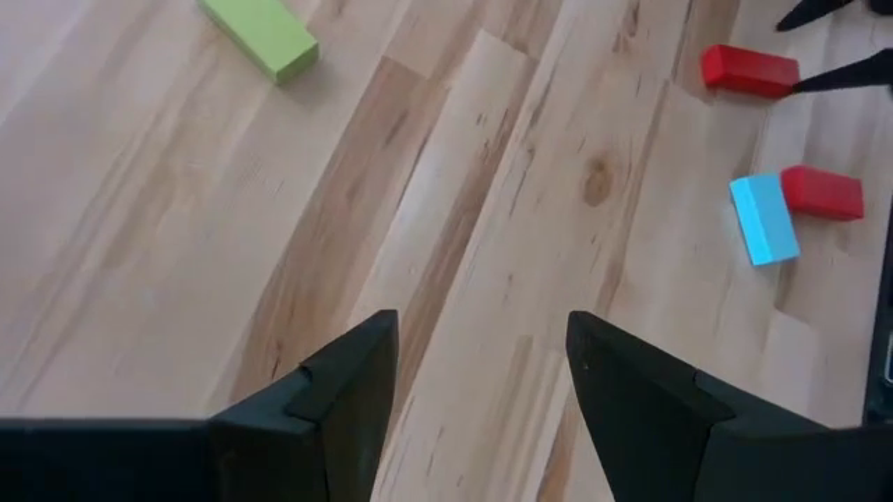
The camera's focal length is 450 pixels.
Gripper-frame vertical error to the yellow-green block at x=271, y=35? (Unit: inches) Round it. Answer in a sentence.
The up/down offset of the yellow-green block at x=271, y=35 from the tool axis, in the gripper's frame, is 3 inches up.
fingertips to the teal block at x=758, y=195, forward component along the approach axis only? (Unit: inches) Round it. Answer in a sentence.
Measured along the approach axis, the fingertips are short of the teal block at x=758, y=195 by 8 inches.
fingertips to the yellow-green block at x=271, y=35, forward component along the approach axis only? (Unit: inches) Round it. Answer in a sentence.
Measured along the approach axis, the fingertips are short of the yellow-green block at x=271, y=35 by 6 inches.
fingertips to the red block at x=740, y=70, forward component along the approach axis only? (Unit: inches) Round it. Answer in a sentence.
Measured along the approach axis, the fingertips are short of the red block at x=740, y=70 by 9 inches.
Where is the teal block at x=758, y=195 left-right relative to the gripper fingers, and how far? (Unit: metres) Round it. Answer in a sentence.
Measured sideways from the fingers, the position of the teal block at x=758, y=195 is 0.20 metres right.
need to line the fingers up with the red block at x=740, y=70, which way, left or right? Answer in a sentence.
To bring the tool in line with the red block at x=740, y=70, nudge it right.
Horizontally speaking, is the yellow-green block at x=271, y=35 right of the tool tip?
No
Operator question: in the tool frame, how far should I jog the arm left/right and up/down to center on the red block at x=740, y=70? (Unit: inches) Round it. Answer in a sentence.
The sideways and vertical offset from the gripper's axis to the red block at x=740, y=70 is 8 inches right and 3 inches up.
